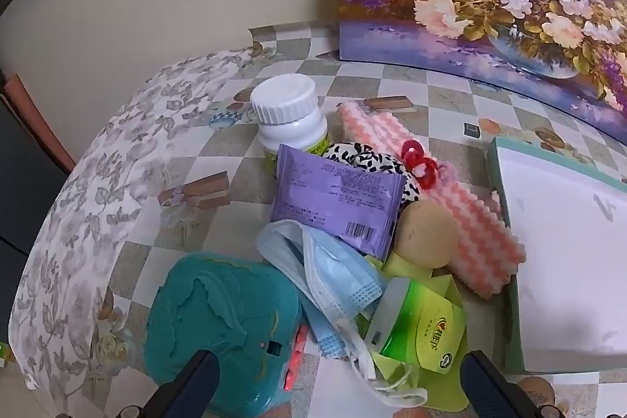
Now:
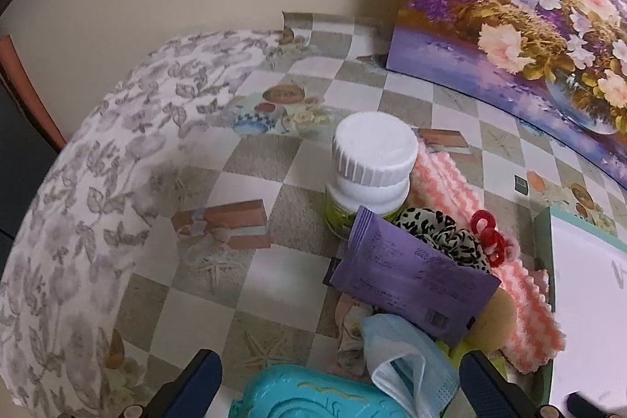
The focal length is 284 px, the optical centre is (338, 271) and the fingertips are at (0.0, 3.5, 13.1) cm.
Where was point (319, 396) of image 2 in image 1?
[213, 267]
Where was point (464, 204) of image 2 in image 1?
[395, 141]
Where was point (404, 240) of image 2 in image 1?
[313, 160]
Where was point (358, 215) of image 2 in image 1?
[279, 151]
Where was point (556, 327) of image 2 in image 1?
[512, 240]
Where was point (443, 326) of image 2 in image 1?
[367, 238]
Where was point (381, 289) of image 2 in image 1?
[301, 207]
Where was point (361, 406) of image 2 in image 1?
[246, 273]
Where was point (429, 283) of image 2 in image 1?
[345, 196]
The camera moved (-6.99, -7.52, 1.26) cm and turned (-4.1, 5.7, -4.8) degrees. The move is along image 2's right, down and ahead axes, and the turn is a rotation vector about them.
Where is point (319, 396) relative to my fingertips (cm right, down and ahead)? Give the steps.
In image 1: (213, 267)
Lens distortion: small
Corrected for the turn = (213, 267) rotated by (4.1, -5.7, 4.8) degrees = (179, 234)
Parallax in y = 234 - 396 = -162 px
Pixels from centre = 234 - 271 = -37 px
Depth = (focal length · move down - pixels from centre · move ahead) / parallax = (284 · (-7.52) - (-37) · 1.26) / (-162) = (-2135.68 - (-46.62)) / (-162) = -2089.06 / (-162) = 12.9 cm
Right of the camera ≈ -0.9 cm
Down from the camera ≈ 6.1 cm
From the fingertips = (right, down, depth) - fingertips = (-0.9, 6.1, 12.9) - (0.0, 3.5, 13.1) = (-0.9, 2.6, -0.2) cm
Between the fingers? no
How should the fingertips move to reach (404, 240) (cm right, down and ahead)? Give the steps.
In image 1: (313, 160)
Lens distortion: small
Corrected for the turn = (313, 160) rotated by (4.1, -5.7, 4.8) degrees = (294, 131)
Parallax in x = 294 - 404 = -110 px
Pixels from centre = 294 - 338 = -44 px
Depth = (focal length · move right - pixels from centre · move ahead) / parallax = (284 · (-6.99) - (-44) · 1.26) / (-110) = (-1985.16 - (-55.44)) / (-110) = -1929.72 / (-110) = 17.5 cm
Right of the camera = (x - centre x) · depth / focal length = (404 - 338) · 17.5 / 284 = 4.1 cm
Down from the camera = (y - centre y) · depth / focal length = (240 - 271) · 17.5 / 284 = -1.9 cm
From the fingertips = (right, down, depth) - fingertips = (4.1, -1.9, 17.5) - (0.0, 3.5, 13.1) = (4.1, -5.4, 4.4) cm
Between the fingers? no
